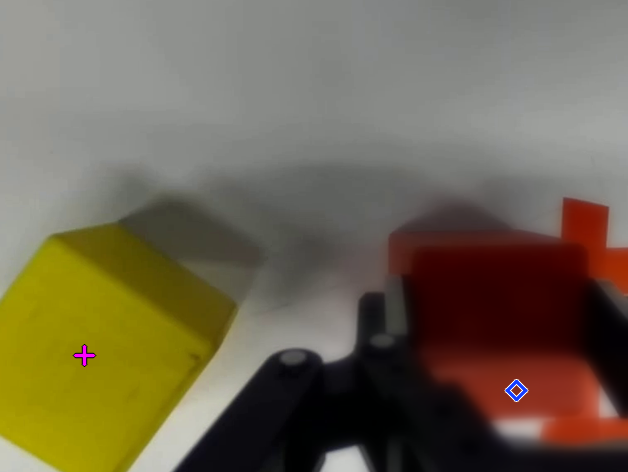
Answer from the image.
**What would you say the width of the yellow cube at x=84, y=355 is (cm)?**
4.8

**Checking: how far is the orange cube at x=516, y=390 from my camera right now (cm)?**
15.9

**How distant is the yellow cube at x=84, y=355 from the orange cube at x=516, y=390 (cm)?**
11.3

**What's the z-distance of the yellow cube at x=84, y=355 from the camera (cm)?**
14.0

